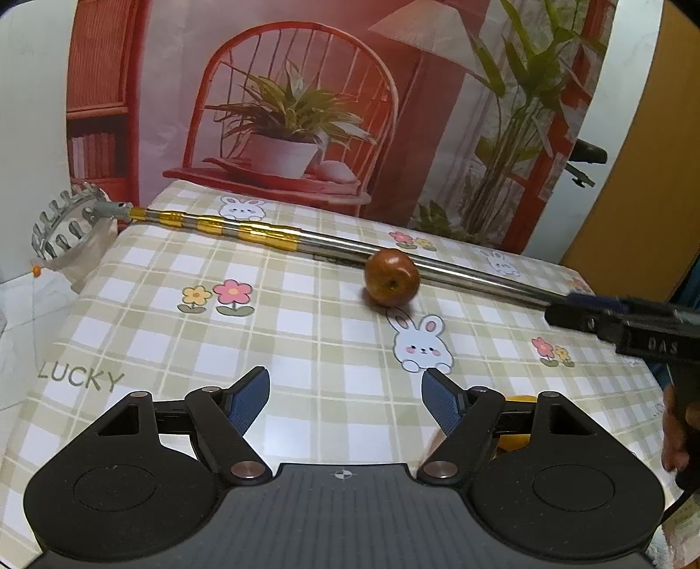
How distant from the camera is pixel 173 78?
0.569 metres

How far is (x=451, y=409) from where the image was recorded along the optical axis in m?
0.099

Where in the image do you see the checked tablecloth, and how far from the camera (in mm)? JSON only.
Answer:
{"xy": [306, 341], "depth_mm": 323}

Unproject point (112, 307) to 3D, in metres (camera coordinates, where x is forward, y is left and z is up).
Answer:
(0.275, 0.240, -0.015)

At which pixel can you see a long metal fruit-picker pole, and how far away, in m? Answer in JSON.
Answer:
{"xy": [333, 244], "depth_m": 0.438}

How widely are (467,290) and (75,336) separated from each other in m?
0.518

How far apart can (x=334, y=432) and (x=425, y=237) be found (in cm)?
44.4

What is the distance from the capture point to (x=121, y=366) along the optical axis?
0.232 m

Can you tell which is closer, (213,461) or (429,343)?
(213,461)

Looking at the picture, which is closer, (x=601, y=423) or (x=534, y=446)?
(x=534, y=446)

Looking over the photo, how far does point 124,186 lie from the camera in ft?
2.350

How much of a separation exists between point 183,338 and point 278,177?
58.6cm

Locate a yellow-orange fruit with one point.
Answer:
(515, 442)

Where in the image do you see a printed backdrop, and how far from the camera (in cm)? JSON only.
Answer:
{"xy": [306, 110], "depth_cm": 66.4}

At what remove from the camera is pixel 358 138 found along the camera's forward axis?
0.725 m

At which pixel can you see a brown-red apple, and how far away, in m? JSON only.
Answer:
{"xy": [393, 277], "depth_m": 0.367}

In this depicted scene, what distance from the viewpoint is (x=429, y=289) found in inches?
17.83

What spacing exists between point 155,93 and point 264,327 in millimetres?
694

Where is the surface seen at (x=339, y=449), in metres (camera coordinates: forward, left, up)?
(0.241, 0.003, -0.127)

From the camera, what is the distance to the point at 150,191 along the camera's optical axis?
2.389 ft

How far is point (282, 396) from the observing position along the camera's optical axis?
0.875 ft
